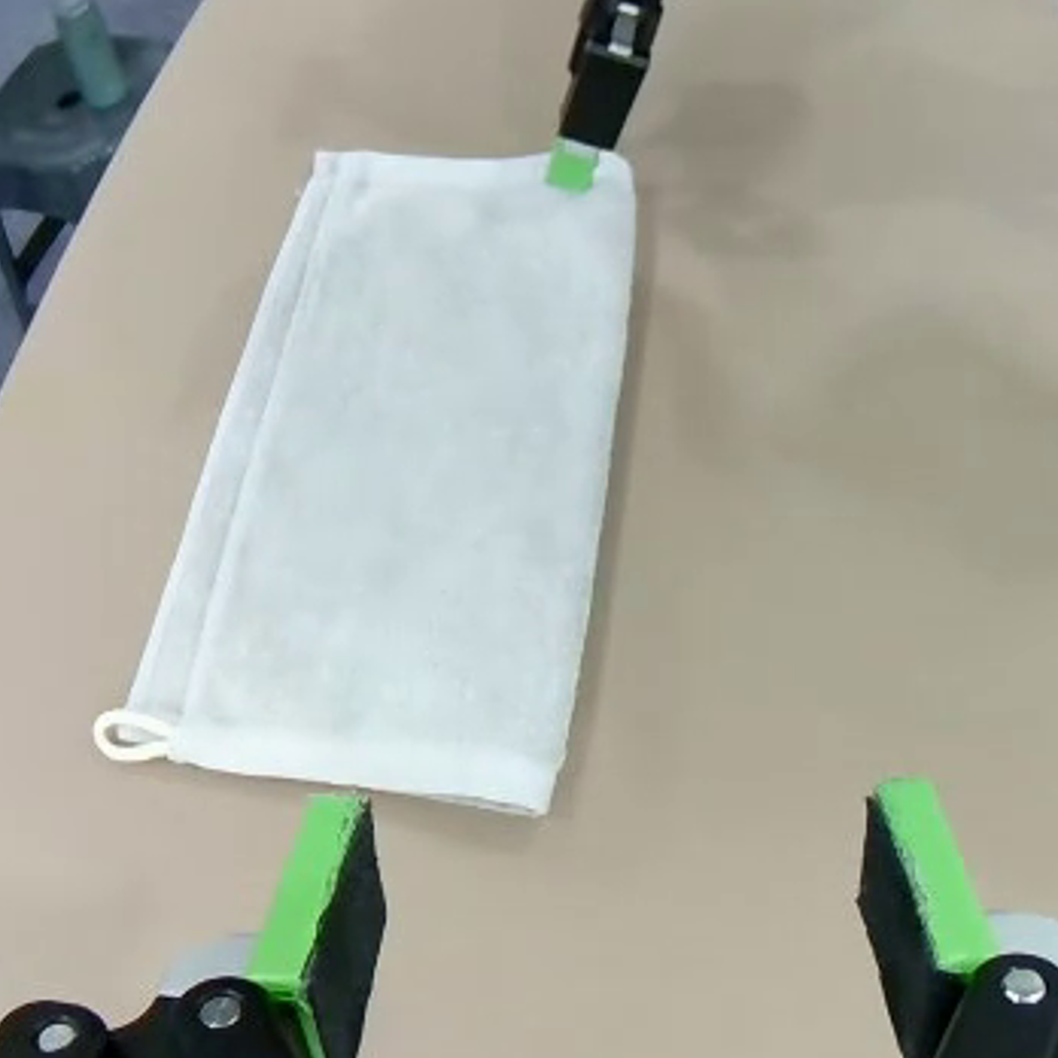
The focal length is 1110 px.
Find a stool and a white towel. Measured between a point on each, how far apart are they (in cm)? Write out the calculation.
Stool: at (38, 144), depth ≈ 121.3 cm
White towel: at (375, 594), depth ≈ 46.8 cm
Difference across the image ≈ 82.5 cm
Depth difference = 121.3 - 46.8 = 74.5 cm
Distance = sqrt(difference across the image^2 + depth difference^2) = sqrt(82.5^2 + 74.5^2) = 111.2 cm
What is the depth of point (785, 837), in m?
0.43
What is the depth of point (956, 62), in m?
0.66
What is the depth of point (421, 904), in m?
0.41
